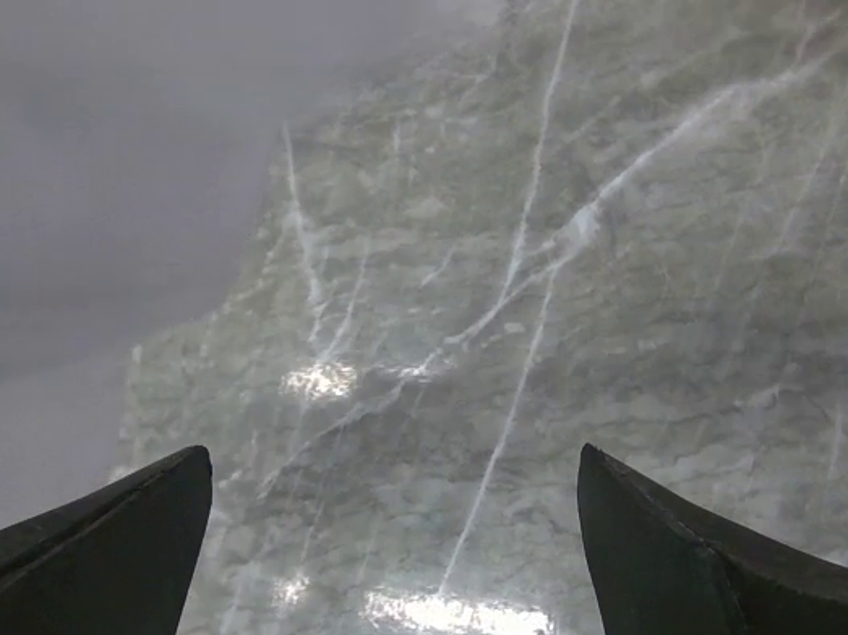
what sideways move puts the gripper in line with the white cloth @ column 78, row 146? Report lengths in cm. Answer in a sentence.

The off-center distance of the white cloth @ column 78, row 146 from the gripper centerline is 22.0 cm to the left.

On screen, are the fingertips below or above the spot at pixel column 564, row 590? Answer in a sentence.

The fingertips appear above the spot at pixel column 564, row 590 in the picture.

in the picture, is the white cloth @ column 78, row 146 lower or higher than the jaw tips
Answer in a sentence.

In the picture, the white cloth @ column 78, row 146 appears higher than the jaw tips.

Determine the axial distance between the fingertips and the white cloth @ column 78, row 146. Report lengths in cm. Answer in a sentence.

The along-axis distance from the fingertips to the white cloth @ column 78, row 146 works out to 30.9 cm.

